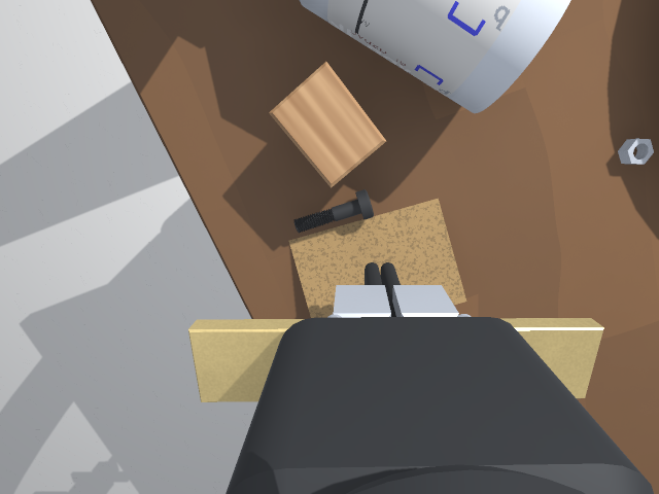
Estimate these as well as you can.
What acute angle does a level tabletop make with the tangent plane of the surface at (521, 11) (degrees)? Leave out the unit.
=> 10
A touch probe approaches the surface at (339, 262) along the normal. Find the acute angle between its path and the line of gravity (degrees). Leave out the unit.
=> 13
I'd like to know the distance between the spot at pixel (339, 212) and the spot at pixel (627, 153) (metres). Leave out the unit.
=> 0.157
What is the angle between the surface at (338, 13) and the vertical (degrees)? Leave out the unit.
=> 12
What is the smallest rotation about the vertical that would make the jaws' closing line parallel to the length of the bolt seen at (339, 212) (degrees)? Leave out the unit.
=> 18
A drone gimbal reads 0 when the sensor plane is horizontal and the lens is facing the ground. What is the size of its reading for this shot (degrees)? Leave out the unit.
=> 14
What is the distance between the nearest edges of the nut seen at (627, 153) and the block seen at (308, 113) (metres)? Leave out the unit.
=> 0.133
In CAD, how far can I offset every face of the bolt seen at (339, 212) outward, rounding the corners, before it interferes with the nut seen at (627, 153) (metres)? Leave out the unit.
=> 0.139
